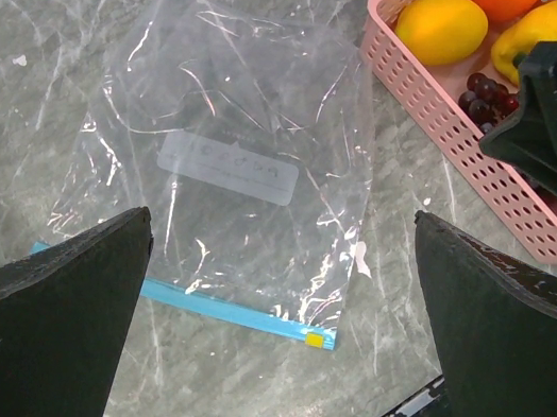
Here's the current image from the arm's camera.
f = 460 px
Say whether the yellow bell pepper at (543, 27) is left of the gripper. (Y/N)
=> N
With 40 cm more along my pointing direction, would I still be short of the yellow bell pepper at (543, 27)? (Y/N)
=> N
